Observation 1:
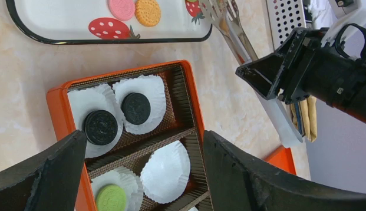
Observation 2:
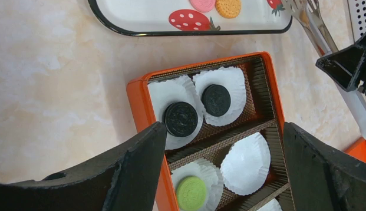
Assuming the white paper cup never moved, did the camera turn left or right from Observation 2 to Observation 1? right
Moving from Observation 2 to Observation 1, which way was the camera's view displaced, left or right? right
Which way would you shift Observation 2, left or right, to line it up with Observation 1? left
